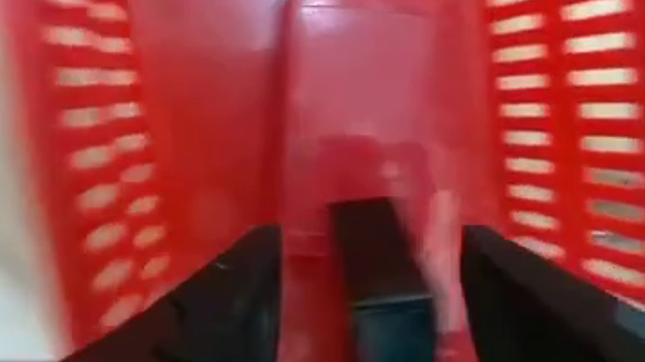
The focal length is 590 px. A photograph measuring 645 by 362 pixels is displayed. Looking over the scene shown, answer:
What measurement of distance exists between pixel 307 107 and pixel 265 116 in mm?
19

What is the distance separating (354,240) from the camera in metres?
0.121

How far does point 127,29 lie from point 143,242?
0.049m

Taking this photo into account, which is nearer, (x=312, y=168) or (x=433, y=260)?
(x=312, y=168)

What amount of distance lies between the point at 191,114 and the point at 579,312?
100 mm

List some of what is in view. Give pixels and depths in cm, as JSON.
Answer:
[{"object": "red basket", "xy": [336, 36], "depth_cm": 12.9}]

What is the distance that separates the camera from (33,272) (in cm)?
14.2

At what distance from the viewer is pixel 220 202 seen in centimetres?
14.6

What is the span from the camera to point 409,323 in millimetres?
107

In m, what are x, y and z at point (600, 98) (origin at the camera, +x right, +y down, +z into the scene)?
(0.059, -0.018, 0.123)

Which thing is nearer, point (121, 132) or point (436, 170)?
point (121, 132)

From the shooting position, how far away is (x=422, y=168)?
0.141 metres

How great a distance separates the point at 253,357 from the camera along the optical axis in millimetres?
82

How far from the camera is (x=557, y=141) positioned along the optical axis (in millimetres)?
137

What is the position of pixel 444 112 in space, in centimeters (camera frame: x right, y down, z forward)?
(3.2, -1.8, 15.3)

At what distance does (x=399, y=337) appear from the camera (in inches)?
4.23

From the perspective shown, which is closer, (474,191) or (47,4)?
(47,4)

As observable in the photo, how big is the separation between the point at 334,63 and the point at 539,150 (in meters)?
0.055
